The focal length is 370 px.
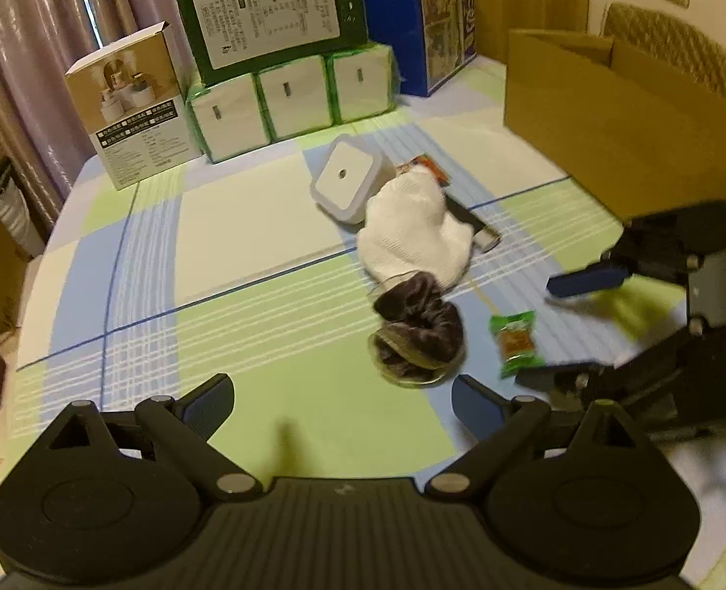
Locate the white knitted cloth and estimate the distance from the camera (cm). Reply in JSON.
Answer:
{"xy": [414, 233], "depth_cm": 24.4}

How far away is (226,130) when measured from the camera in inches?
14.93

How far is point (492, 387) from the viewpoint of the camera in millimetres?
204

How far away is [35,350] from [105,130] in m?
0.273

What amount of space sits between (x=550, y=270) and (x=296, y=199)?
236 millimetres

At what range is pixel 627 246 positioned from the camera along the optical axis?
0.175 metres

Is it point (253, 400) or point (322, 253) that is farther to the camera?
point (322, 253)

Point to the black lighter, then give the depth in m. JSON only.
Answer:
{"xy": [476, 223], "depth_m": 0.286}

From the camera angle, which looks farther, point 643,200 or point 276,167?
point 276,167

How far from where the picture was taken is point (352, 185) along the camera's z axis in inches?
11.04

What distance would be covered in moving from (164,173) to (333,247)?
287 mm

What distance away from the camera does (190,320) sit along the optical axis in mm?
258

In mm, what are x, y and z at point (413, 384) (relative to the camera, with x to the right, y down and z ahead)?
(30, 53, 212)

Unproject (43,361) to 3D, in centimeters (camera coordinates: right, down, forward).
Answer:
(-29.3, 6.4, 23.8)

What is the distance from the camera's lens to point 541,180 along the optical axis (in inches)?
12.97

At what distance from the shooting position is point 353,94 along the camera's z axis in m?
0.407

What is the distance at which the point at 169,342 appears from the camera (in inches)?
9.68

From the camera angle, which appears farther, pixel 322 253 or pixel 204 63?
pixel 204 63

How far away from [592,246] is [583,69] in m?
0.162
